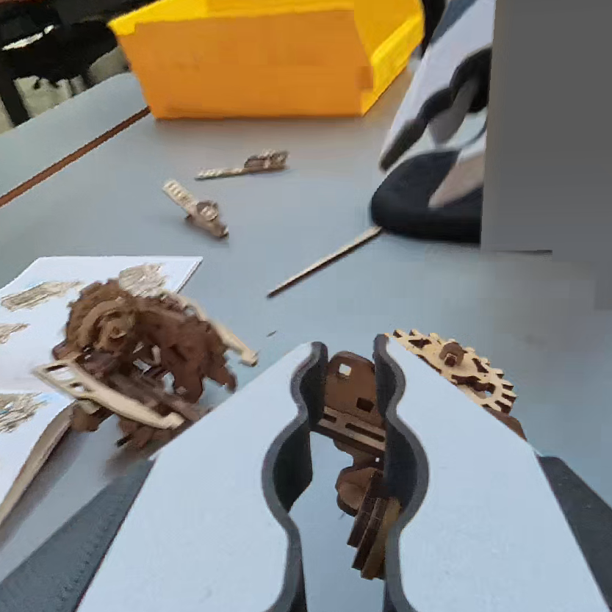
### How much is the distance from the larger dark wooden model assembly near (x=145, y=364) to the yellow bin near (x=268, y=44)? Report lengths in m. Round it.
0.44

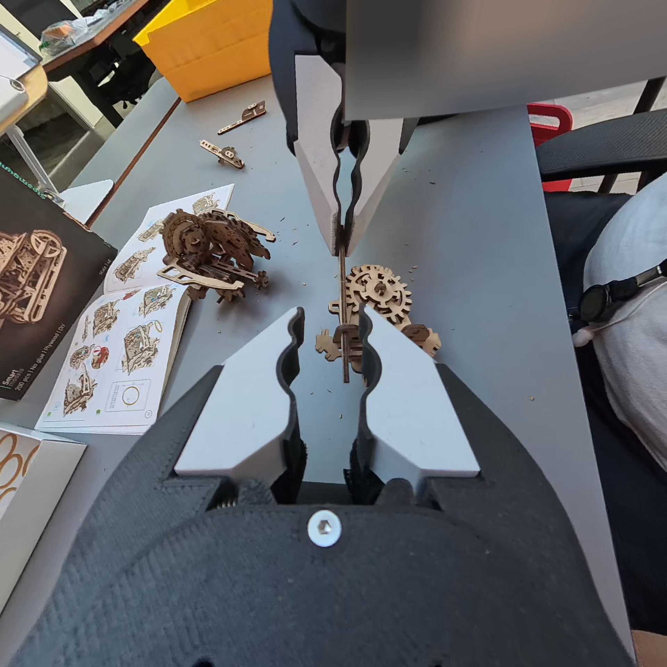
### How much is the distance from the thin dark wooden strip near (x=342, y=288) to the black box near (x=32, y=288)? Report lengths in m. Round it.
0.34

